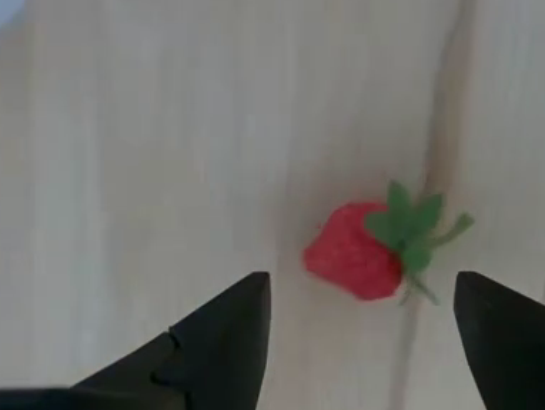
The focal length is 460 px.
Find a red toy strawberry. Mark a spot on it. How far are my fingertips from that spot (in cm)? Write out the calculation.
Where the fingertips would meet: at (367, 296), depth ~ 11.0 cm
Red toy strawberry: at (373, 246), depth ~ 14.9 cm
Forward = object depth - fingertip depth = 14.9 - 11.0 = 3.9 cm
Right of the fingertips ~ 0.6 cm
Down from the fingertips ~ -0.9 cm
Distance = sqrt(forward**2 + right**2 + down**2) = sqrt(3.9**2 + 0.6**2 + (-0.9)**2) = 4.0 cm
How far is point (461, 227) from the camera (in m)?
0.158
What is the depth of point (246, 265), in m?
0.166
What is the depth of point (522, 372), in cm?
7.7
